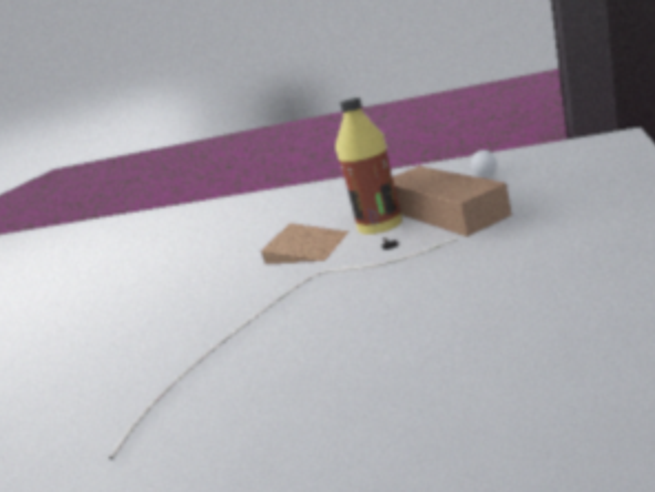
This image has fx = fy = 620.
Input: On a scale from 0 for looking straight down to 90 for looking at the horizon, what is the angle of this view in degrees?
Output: 69 degrees
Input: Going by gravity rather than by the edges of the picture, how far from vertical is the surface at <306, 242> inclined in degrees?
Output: 76 degrees
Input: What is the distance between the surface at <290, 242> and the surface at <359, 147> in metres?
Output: 0.172 m
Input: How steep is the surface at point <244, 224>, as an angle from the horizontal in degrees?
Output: 0 degrees
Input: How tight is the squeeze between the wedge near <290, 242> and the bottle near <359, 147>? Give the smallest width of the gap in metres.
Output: 0.011 m
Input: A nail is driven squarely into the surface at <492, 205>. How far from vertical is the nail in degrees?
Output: 89 degrees
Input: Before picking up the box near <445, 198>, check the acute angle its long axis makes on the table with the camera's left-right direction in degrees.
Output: 62 degrees
